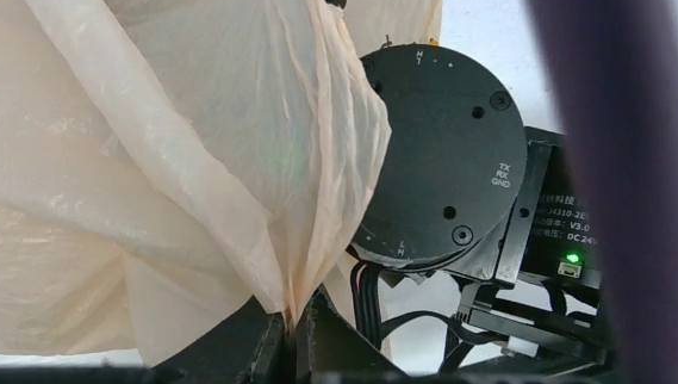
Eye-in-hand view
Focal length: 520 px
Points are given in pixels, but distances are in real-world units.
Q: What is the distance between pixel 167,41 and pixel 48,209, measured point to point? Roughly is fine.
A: Looks like 8 centimeters.
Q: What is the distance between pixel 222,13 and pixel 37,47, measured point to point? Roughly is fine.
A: Looks like 9 centimeters.
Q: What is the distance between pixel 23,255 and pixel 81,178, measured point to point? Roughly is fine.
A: Looks like 4 centimeters.
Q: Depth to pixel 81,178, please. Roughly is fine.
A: Depth: 19 centimeters.
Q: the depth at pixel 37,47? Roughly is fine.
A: The camera is 20 centimeters from pixel 37,47.
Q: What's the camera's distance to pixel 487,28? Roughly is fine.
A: It's 39 centimeters away.
